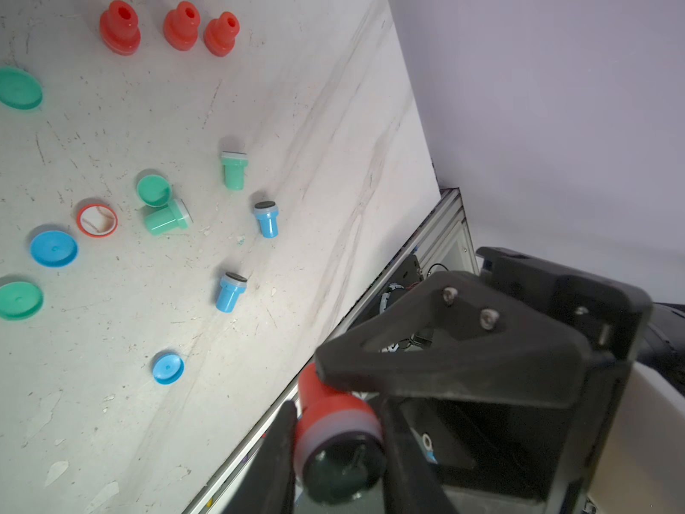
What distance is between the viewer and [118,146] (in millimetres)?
243

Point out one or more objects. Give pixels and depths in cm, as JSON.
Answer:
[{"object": "red-rimmed cap", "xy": [97, 221], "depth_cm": 23.2}]

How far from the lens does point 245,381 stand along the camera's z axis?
0.338 meters

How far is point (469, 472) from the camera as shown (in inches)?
4.21

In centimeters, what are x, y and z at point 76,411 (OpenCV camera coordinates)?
(-22.0, 12.0, 23.9)

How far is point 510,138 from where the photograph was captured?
522 millimetres

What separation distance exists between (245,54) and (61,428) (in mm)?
366

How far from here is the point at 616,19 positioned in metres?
0.365

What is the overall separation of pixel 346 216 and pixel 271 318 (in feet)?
0.565

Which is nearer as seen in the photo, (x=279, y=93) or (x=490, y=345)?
(x=490, y=345)

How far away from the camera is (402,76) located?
494mm

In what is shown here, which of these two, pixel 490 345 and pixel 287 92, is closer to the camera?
pixel 490 345

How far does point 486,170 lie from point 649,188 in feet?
0.783

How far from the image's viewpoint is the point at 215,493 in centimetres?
32.8

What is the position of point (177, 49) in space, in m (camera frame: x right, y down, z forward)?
(-0.155, -0.182, 0.268)

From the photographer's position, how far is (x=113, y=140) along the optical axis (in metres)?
0.241

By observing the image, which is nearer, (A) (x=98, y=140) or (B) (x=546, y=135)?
(A) (x=98, y=140)

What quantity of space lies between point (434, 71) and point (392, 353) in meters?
0.585
